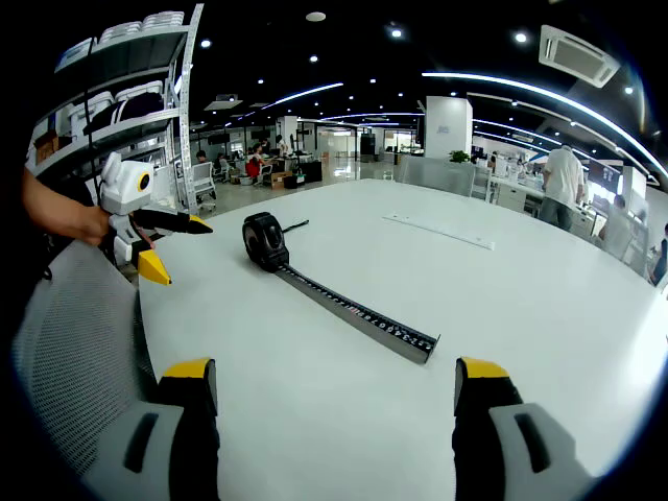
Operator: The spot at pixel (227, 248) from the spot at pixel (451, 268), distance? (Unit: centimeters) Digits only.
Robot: 44.2
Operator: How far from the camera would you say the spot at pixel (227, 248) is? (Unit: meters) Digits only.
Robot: 0.428
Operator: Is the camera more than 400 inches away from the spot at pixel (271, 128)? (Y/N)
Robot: N
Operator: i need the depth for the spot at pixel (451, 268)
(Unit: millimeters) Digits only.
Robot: 351
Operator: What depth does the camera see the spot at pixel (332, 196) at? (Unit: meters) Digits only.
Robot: 0.797
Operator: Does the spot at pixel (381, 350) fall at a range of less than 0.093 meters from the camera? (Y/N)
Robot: N
